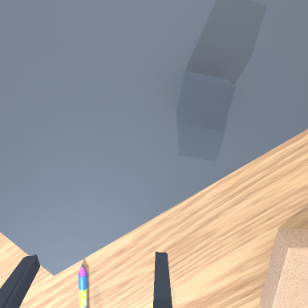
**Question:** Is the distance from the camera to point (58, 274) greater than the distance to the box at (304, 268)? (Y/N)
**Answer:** Y

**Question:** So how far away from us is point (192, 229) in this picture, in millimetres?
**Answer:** Around 228 mm.

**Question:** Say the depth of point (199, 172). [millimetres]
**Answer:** 204 mm, roughly.

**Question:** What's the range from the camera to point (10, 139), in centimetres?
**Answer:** Depth: 19.6 cm.

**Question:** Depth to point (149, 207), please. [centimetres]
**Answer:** About 21.8 cm from the camera.

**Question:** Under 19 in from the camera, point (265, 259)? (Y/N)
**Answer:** Y

